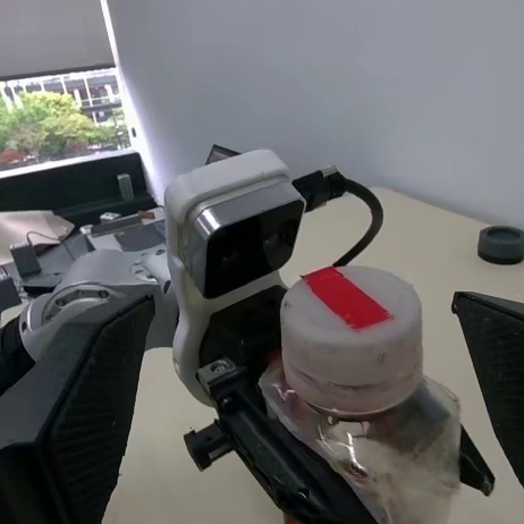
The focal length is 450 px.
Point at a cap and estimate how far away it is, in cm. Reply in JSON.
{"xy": [352, 319], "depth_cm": 10.7}
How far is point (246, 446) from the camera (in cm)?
13.9
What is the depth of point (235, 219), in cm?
14.8
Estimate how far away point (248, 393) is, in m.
0.157
